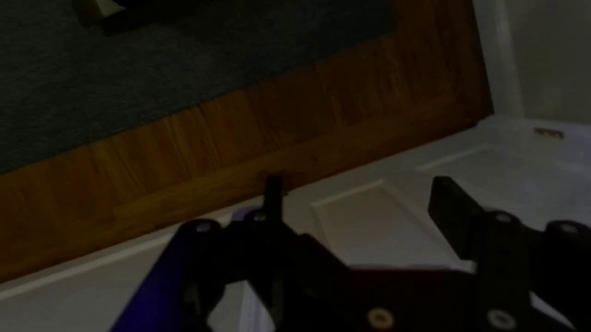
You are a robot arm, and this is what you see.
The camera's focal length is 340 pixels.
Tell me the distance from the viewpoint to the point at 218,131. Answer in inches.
Around 48.2 inches.

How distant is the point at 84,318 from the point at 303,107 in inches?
Around 34.9 inches.

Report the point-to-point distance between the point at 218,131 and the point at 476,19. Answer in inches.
Around 39.3 inches.

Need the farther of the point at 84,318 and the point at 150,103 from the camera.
The point at 150,103.

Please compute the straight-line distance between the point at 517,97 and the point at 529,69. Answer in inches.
Around 4.4 inches.

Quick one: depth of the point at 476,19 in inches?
Around 47.2 inches.

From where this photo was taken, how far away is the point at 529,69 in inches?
Around 41.7 inches.

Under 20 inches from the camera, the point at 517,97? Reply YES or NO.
NO.

